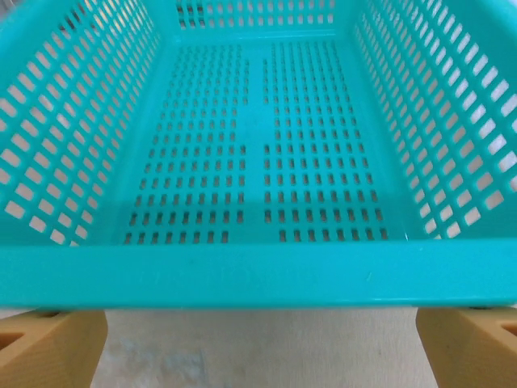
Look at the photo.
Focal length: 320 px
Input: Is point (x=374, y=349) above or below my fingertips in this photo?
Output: below
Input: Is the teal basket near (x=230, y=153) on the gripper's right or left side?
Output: left
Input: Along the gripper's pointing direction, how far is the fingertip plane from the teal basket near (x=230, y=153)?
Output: 16.9 cm
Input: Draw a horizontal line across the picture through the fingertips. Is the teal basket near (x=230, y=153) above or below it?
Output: above
